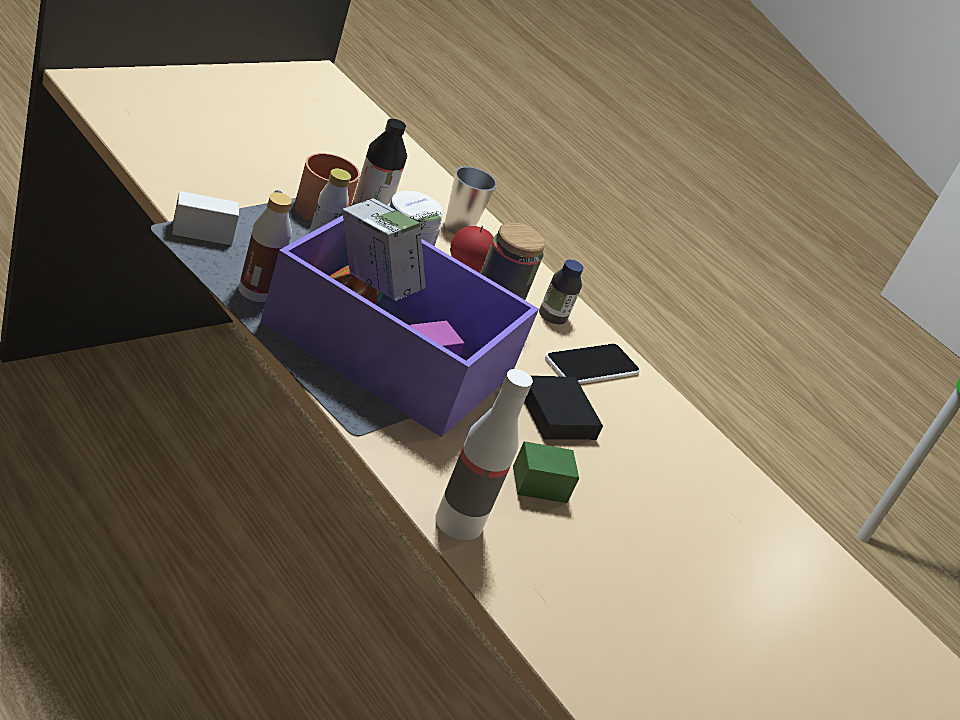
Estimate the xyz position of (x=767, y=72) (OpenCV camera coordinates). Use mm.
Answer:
(1124, -1124, 5066)

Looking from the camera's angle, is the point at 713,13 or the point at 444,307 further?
the point at 713,13

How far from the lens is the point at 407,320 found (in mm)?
1864

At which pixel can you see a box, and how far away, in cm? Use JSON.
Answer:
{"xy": [545, 472], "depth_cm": 162.5}

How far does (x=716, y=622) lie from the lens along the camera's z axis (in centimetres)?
157.4

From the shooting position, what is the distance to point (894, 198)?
14.629 ft

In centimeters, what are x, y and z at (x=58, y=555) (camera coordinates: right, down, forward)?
(-69.7, 32.3, 214.2)

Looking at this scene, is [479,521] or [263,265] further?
[263,265]

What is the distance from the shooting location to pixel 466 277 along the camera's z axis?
5.912 ft

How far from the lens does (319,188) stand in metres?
1.964

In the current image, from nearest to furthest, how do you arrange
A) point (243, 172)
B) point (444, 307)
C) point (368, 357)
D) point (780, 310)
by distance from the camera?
1. point (368, 357)
2. point (444, 307)
3. point (243, 172)
4. point (780, 310)

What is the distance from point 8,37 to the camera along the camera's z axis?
344.0 cm

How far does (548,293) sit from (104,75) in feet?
2.758

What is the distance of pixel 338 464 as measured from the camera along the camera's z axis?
2527mm

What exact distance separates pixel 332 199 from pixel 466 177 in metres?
0.306

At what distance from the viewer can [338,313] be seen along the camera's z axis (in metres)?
1.686

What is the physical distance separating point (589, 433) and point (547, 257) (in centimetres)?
167.6

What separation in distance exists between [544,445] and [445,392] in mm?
145
